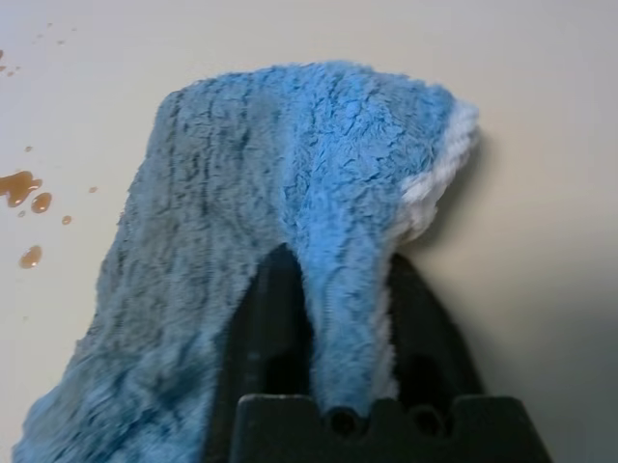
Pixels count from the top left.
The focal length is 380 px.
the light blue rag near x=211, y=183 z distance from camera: 12.3cm.
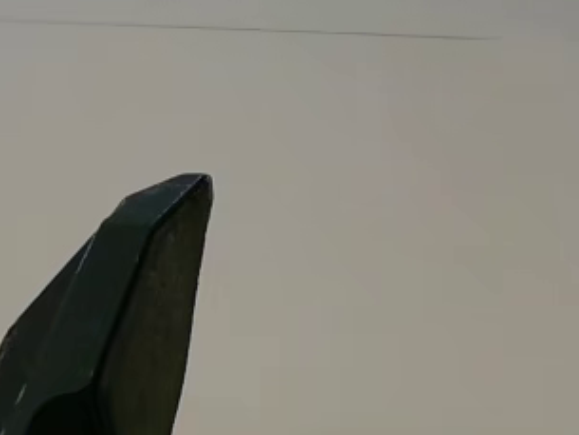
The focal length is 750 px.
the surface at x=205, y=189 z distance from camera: 12.1cm.
